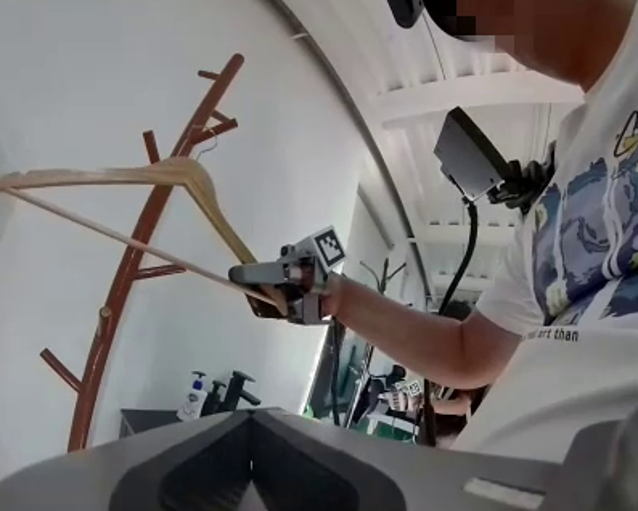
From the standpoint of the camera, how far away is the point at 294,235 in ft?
3.804

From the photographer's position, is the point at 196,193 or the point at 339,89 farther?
the point at 339,89

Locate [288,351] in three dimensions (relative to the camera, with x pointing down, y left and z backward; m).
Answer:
(0.467, 0.136, -1.125)

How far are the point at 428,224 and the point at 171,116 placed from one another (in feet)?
9.831

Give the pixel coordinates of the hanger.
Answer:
(167, 172)

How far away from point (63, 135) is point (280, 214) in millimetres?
836

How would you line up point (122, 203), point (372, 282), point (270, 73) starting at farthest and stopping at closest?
1. point (372, 282)
2. point (270, 73)
3. point (122, 203)

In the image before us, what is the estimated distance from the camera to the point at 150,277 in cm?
33.7

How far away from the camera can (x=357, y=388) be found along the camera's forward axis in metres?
1.299

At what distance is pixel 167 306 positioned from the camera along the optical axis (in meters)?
0.618

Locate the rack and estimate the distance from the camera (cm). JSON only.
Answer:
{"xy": [137, 273], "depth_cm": 32.0}

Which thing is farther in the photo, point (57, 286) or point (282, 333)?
point (282, 333)

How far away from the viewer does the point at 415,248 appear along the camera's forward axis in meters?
3.403

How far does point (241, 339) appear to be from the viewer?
2.855 feet

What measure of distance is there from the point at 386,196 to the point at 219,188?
1969mm

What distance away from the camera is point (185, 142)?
0.397m

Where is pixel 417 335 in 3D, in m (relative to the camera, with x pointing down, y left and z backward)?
(0.125, -0.166, -0.393)

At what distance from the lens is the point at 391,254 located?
3166 mm

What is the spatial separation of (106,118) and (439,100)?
1857 millimetres
